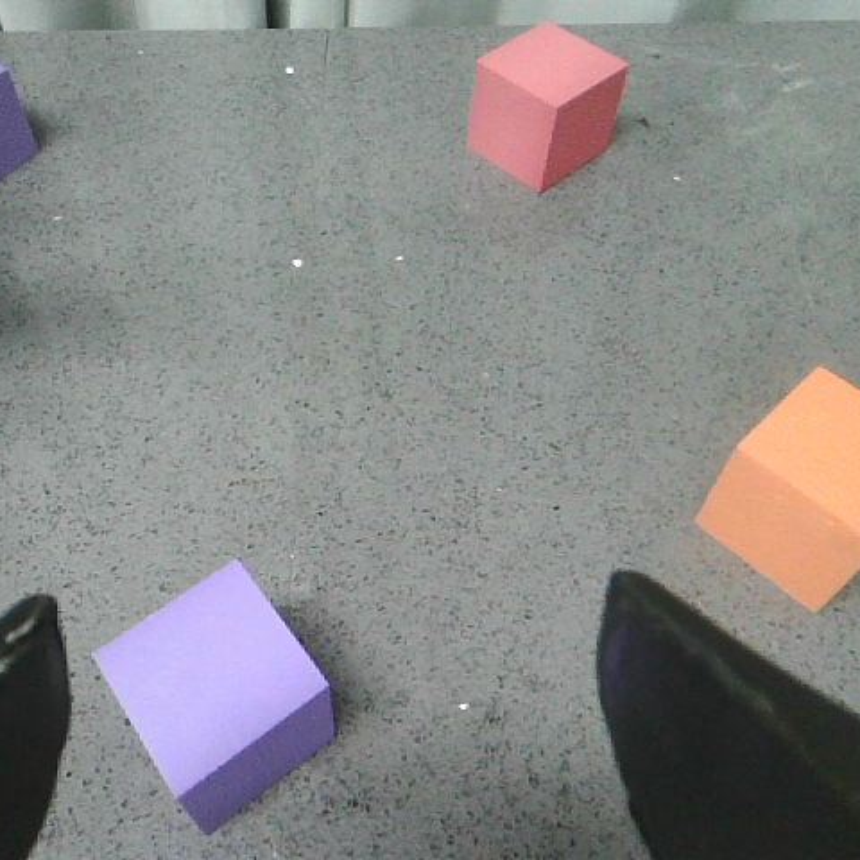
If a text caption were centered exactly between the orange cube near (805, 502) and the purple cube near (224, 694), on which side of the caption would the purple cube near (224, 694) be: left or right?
left
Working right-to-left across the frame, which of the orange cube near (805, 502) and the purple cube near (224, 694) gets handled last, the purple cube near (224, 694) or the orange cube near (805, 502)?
the purple cube
